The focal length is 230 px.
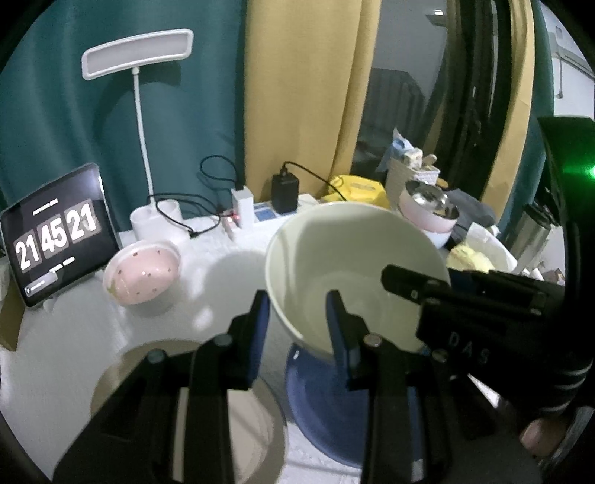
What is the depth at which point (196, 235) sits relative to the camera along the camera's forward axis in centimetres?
38.2

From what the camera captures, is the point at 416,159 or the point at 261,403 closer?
the point at 261,403

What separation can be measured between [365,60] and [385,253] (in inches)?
13.59

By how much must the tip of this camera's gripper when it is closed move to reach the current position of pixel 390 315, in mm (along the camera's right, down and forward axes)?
(74, 24, 29)

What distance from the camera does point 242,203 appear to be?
0.346m

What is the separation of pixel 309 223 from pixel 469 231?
325 millimetres

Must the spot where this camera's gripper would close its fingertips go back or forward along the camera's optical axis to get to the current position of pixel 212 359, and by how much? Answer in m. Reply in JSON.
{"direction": "back", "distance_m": 0.065}

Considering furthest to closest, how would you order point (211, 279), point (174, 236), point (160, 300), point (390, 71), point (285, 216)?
point (390, 71)
point (285, 216)
point (174, 236)
point (211, 279)
point (160, 300)

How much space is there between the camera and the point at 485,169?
73.5 centimetres

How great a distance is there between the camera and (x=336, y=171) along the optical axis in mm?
463

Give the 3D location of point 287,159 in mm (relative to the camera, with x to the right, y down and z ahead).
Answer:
(-14, -147, 404)

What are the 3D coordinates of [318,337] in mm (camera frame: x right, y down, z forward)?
(17, 70, 155)

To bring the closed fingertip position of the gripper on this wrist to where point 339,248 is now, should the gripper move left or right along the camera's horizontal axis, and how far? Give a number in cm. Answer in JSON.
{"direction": "right", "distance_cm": 3.6}

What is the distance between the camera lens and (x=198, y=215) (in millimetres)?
419

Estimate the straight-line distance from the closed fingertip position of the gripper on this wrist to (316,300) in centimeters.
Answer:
4.7

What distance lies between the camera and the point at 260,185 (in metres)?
0.425

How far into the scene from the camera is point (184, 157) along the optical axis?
0.335 metres

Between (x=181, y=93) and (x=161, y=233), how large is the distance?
0.225m

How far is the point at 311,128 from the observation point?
1.220 feet

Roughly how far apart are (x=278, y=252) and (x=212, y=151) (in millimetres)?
307

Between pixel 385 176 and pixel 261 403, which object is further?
pixel 385 176

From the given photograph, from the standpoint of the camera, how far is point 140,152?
11.05 inches

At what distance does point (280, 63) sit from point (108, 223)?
373 mm

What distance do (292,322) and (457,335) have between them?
0.107 m

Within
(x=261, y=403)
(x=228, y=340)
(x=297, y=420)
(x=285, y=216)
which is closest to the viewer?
(x=228, y=340)

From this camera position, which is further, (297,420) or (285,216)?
(285,216)

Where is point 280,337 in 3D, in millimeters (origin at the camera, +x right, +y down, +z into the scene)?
(-18, 115, 253)
